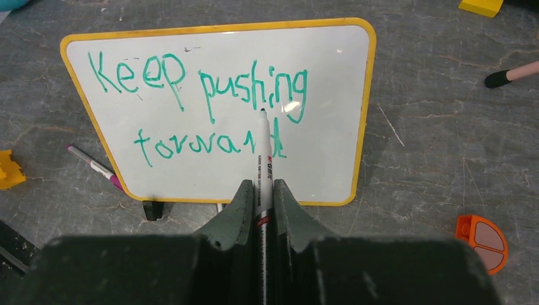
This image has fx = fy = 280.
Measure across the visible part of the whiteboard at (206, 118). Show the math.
Real size ~ 29.8 cm
Edge pixels: (94, 125), (366, 110)
Apparent size = sqrt((366 - 94)**2 + (125 - 110)**2) = 272 px
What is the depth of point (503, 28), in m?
0.394
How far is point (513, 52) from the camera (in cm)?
38.2
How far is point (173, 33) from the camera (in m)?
0.247
